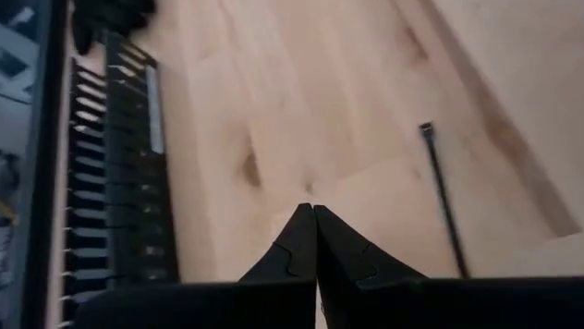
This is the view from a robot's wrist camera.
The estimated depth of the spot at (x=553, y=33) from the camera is 144 millimeters.
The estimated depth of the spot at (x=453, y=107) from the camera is 155 millimeters.
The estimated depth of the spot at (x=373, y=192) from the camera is 161 millimeters.
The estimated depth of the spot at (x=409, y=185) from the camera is 154 millimeters.
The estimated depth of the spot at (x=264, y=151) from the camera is 203 millimeters.
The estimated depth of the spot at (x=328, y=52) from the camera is 203 millimeters.
